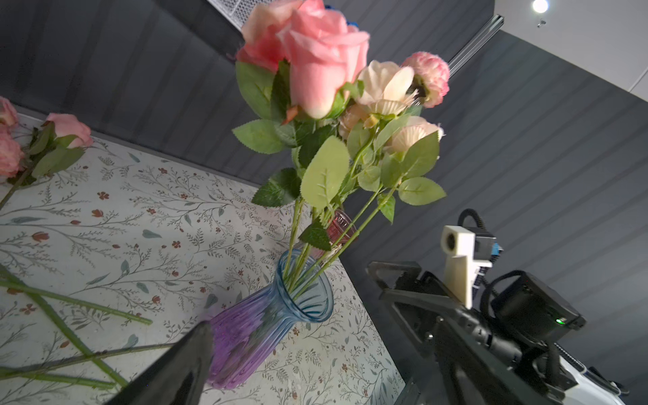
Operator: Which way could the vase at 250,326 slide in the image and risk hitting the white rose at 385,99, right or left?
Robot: right
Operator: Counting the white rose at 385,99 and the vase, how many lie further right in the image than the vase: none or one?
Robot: one
